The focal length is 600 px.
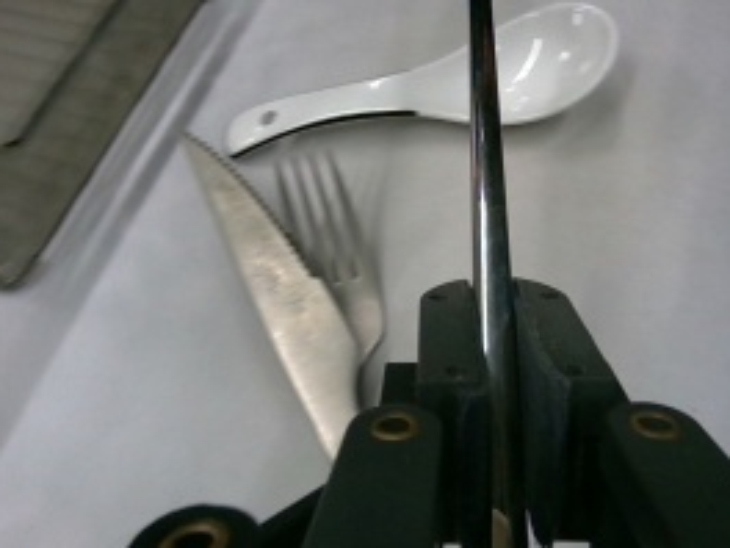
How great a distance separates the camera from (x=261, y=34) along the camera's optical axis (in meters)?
0.24

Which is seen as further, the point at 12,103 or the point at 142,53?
the point at 142,53

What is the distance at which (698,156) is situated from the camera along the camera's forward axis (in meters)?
0.18

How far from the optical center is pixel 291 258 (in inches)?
7.04

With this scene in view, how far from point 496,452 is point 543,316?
2.2cm

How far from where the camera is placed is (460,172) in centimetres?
19.7

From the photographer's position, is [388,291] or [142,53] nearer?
[388,291]

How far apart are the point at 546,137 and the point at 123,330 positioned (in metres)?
0.15

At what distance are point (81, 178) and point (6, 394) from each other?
0.247 feet

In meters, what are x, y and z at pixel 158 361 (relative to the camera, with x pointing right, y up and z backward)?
(-0.062, -0.027, -0.193)

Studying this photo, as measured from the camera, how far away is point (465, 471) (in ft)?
0.25

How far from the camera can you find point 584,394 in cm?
7.2

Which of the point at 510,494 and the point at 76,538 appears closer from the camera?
the point at 510,494

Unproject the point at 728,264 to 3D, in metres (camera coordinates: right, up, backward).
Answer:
(0.106, 0.003, -0.163)

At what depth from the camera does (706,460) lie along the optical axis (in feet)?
0.19

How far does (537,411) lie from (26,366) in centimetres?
17.9

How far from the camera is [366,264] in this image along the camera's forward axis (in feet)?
0.62

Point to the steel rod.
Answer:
[482, 164]
